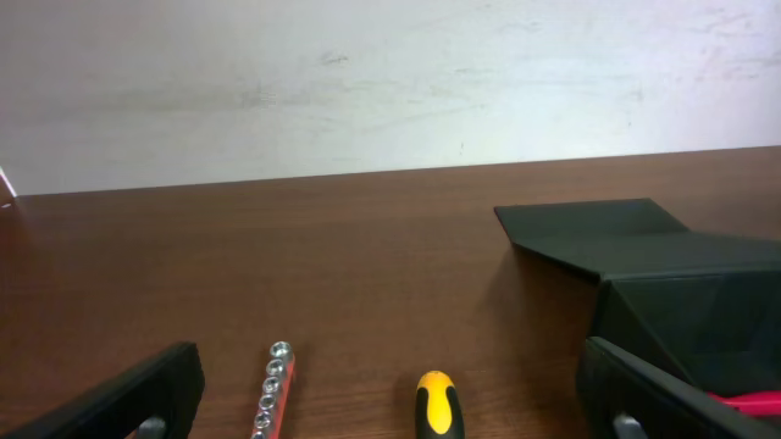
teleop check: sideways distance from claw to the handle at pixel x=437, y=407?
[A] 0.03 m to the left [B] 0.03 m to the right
[B]
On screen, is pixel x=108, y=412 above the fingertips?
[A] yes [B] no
[B]
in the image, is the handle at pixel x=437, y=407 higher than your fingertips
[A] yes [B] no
[B]
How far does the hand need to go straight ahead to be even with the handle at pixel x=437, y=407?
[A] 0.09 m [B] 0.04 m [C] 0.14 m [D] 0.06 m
[A]
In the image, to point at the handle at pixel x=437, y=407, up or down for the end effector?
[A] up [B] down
[B]
